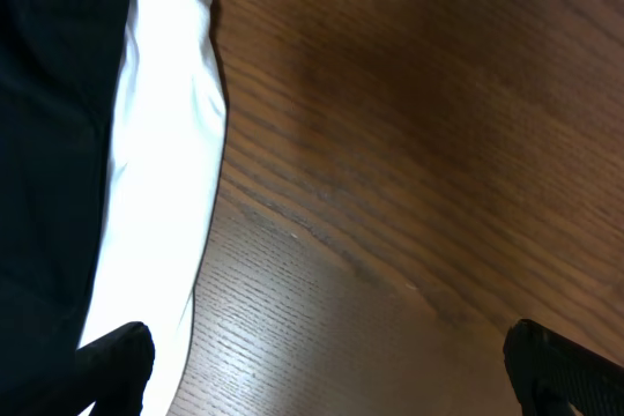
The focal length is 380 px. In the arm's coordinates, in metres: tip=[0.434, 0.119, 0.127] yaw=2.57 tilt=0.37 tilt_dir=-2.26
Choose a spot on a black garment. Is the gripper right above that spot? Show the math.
Black garment: at (39, 45)
Where the gripper would land: (319, 242)
Offset right in the picture ≈ -0.147 m
Offset up in the picture ≈ 0.106 m
Picture right, in the arm's axes = (cos(yaw), sin(yaw)) = (cos(2.57), sin(2.57)) = (-0.841, 0.541)
Picture up, in the arm's axes = (-sin(yaw), cos(yaw)) = (-0.541, -0.841)
Move = offset right · picture right + offset up · picture up = -0.147 · (-0.841, 0.541) + 0.106 · (-0.541, -0.841) = (0.066, -0.169) m
Goal = tip + move = (0.434, 0.119) + (0.066, -0.169) = (0.500, -0.050) m
Distance to move = √(0.066² + (-0.169)²) = 0.181 m
Lined up (within 0.02 m)? 0.181 ≥ 0.02, so no
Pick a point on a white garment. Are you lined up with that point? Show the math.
White garment: at (170, 105)
Where the gripper would land: (319, 242)
Offset right in the picture ≈ -0.084 m
Offset up in the picture ≈ 0.079 m
Picture right, in the arm's axes = (cos(yaw), sin(yaw)) = (cos(2.57), sin(2.57)) = (-0.841, 0.541)
Picture up, in the arm's axes = (-sin(yaw), cos(yaw)) = (-0.541, -0.841)
Move = offset right · picture right + offset up · picture up = -0.084 · (-0.841, 0.541) + 0.079 · (-0.541, -0.841) = (0.028, -0.112) m
Goal = tip + move = (0.434, 0.119) + (0.028, -0.112) = (0.462, 0.007) m
Distance to move = √(0.028² + (-0.112)²) = 0.115 m
Lined up (within 0.02 m)? 0.115 ≥ 0.02, so no
